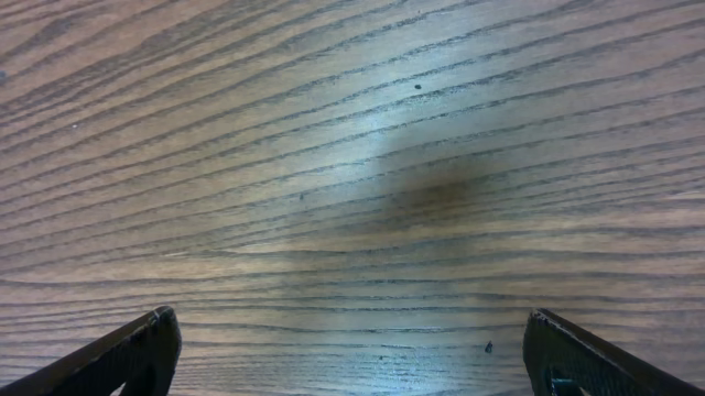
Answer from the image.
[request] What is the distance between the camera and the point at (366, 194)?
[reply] 15 cm
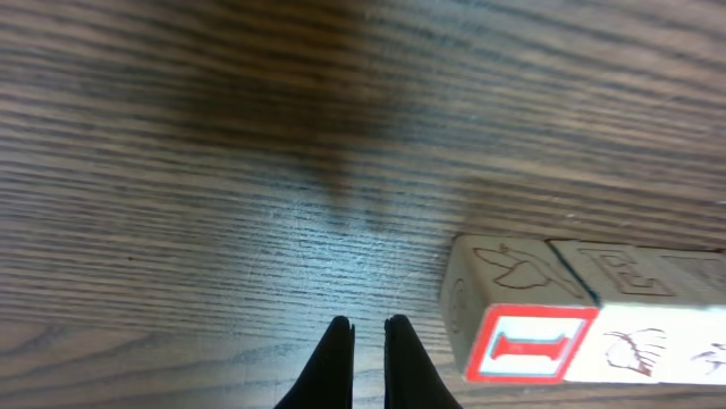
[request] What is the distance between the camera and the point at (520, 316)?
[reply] 9 cm
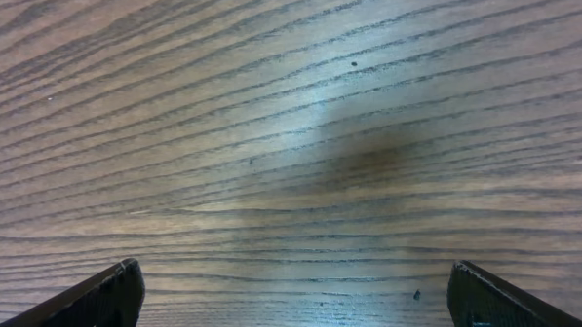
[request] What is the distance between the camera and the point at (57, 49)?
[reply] 17 cm
